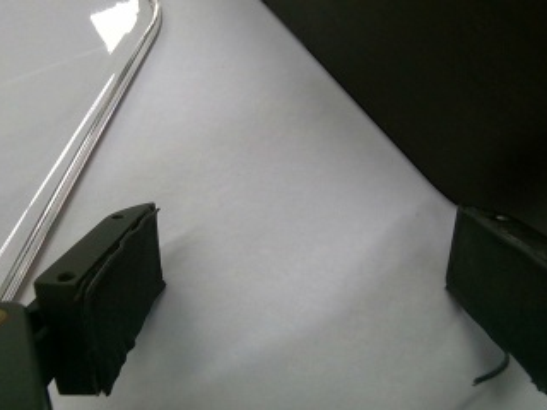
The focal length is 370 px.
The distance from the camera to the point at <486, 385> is 9.0 centimetres.
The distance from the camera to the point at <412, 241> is 10.6 centimetres.
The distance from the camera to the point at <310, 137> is 12.3 centimetres.
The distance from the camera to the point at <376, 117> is 12.0 centimetres.
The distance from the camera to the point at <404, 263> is 10.3 centimetres.
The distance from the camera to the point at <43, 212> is 11.1 centimetres.
